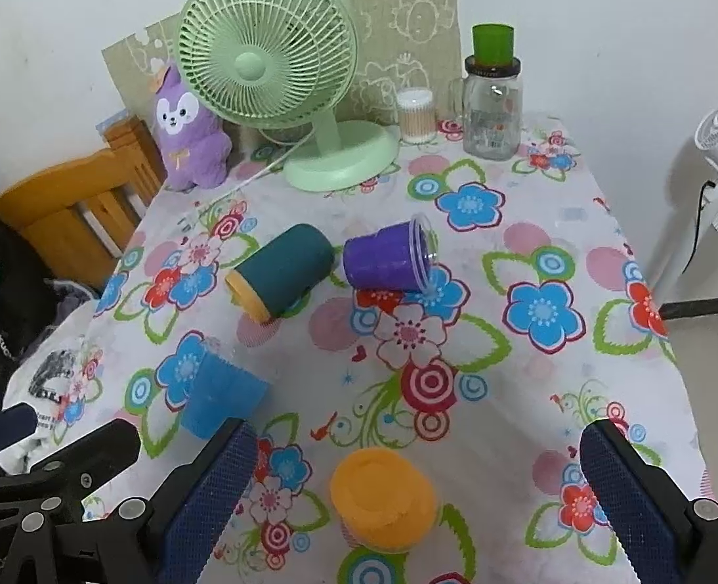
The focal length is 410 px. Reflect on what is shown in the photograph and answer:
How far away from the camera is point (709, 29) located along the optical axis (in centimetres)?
38.1

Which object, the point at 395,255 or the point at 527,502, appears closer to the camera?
the point at 527,502

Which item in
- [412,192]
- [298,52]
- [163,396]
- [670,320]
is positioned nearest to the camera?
[298,52]

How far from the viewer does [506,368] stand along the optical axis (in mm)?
336

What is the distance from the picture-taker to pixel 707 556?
4.0 cm

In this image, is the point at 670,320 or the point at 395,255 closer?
the point at 395,255

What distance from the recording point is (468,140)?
20.74 inches

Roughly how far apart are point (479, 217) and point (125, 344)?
47.6 cm

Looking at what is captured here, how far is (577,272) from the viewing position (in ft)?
1.259

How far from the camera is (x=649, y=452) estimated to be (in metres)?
0.252

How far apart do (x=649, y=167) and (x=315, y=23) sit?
0.696 m

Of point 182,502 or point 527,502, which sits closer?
point 182,502

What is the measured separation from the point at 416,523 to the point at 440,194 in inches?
15.51

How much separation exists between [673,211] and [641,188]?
0.129 metres

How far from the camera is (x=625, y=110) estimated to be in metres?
0.557

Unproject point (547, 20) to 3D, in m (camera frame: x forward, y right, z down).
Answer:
(0.471, 0.269, -0.426)

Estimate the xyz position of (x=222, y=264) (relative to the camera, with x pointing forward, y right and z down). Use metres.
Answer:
(0.510, -0.179, -0.037)

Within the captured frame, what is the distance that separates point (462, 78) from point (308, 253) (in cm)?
40.0

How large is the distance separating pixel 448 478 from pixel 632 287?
0.275 metres

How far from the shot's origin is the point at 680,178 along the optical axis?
0.636 m

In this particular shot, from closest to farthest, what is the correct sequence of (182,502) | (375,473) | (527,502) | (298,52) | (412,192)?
1. (182,502)
2. (375,473)
3. (527,502)
4. (298,52)
5. (412,192)

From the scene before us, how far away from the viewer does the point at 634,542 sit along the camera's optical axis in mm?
63

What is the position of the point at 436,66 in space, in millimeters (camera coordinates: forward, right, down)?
(562, 111, -360)
